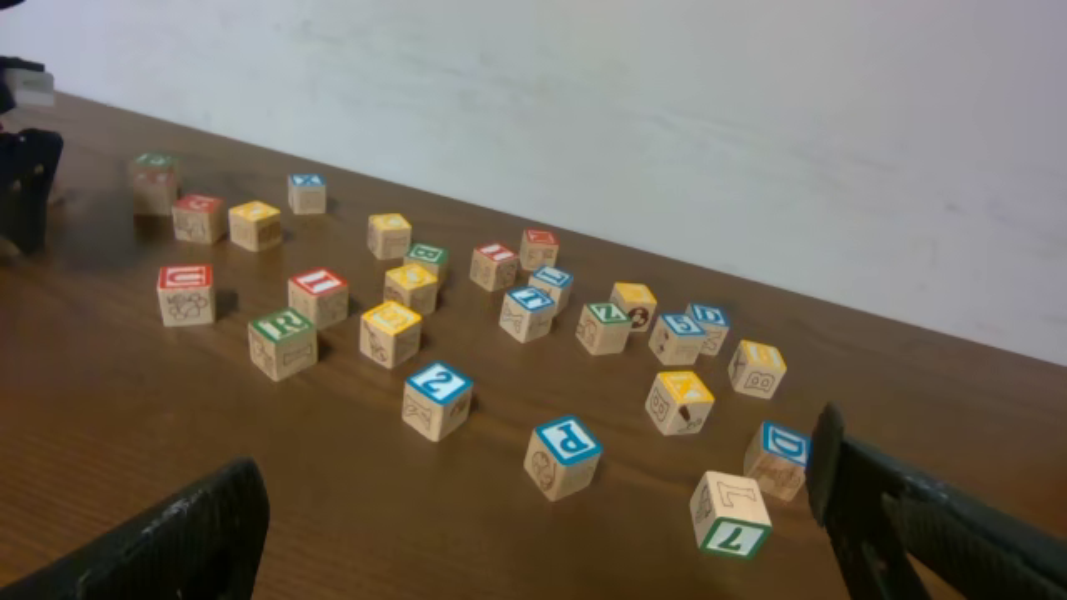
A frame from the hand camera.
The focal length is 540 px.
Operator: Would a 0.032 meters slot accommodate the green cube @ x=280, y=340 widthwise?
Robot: nope
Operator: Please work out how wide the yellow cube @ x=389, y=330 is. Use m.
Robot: around 0.042 meters
